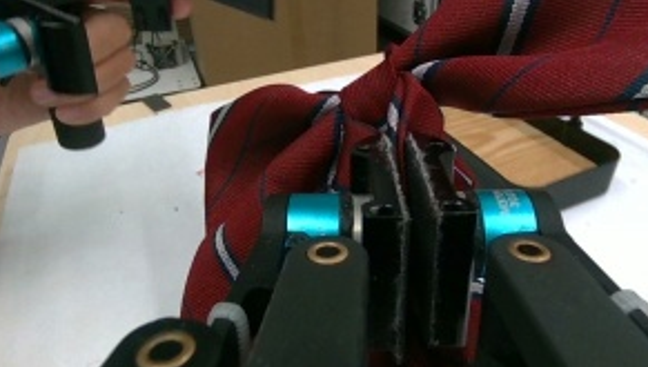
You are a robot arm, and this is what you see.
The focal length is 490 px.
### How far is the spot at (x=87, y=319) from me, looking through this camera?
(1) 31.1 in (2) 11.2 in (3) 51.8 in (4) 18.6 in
2

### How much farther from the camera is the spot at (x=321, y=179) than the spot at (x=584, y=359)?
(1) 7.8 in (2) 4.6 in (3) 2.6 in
3

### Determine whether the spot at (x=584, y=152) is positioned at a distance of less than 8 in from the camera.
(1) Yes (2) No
2

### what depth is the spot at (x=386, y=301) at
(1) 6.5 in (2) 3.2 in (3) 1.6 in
2

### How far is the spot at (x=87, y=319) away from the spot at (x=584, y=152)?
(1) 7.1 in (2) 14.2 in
2

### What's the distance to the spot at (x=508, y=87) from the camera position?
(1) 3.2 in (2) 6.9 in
1

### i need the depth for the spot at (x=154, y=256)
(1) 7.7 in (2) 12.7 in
2

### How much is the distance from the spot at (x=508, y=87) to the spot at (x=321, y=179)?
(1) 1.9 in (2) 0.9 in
1

